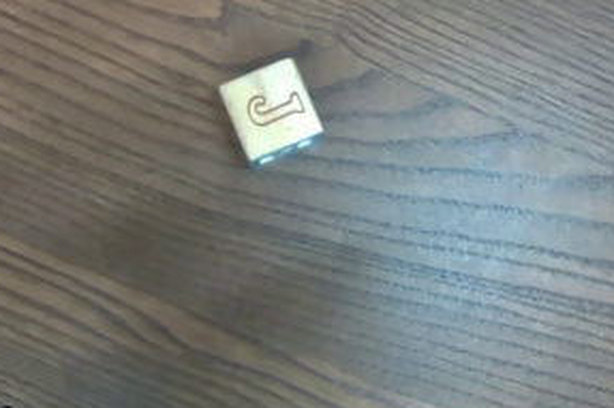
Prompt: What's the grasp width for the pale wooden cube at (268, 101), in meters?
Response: 0.029 meters.

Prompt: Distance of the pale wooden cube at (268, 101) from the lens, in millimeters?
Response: 256 millimeters.

